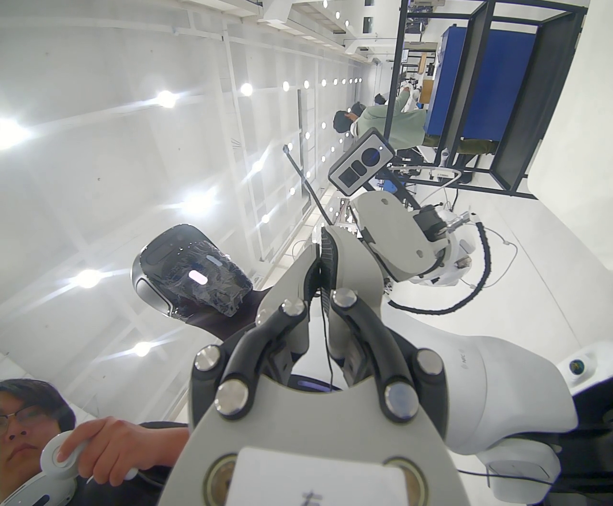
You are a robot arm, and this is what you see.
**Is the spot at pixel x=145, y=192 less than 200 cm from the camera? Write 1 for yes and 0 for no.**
0

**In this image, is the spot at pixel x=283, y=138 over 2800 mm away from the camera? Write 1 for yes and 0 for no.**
1

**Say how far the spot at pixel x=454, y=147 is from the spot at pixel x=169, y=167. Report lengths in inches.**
It comes to 148 in.

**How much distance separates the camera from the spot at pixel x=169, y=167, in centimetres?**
It's about 344 cm away.

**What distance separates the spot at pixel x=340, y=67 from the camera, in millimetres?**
Roughly 6772 mm.

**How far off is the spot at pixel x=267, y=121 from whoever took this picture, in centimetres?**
About 499 cm from the camera.

